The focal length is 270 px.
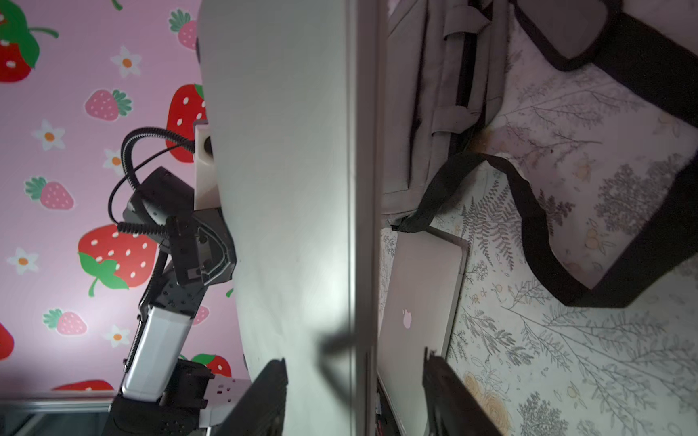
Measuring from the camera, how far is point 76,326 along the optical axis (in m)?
0.722

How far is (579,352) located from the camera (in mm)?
220

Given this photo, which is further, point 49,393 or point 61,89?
point 49,393

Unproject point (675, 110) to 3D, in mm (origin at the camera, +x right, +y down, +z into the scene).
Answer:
(223, -69, 182)

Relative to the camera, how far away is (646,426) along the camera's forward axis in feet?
0.575

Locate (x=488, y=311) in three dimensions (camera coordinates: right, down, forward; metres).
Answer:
(0.167, 0.104, 0.320)

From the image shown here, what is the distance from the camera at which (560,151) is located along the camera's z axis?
10.26 inches

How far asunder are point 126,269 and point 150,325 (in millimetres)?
492

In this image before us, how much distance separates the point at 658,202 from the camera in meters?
0.186

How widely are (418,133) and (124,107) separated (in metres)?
0.689

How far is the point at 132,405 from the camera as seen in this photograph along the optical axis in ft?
1.223

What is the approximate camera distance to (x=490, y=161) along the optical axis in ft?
0.997

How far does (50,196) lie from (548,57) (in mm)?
996

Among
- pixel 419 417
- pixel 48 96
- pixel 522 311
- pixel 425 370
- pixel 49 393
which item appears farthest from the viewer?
pixel 49 393

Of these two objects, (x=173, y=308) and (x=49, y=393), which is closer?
(x=173, y=308)

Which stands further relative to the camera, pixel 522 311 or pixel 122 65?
pixel 122 65

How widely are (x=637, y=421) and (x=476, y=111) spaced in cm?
32.2

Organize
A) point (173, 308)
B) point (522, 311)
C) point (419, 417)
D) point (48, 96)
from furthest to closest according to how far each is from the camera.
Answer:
point (48, 96)
point (419, 417)
point (173, 308)
point (522, 311)

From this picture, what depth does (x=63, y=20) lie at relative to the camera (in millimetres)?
603

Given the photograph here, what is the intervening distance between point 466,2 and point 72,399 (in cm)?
123.3

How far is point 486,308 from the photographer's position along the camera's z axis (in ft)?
1.064

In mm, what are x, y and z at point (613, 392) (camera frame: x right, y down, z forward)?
(196, 120, 195)

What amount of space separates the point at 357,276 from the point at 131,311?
3.038ft
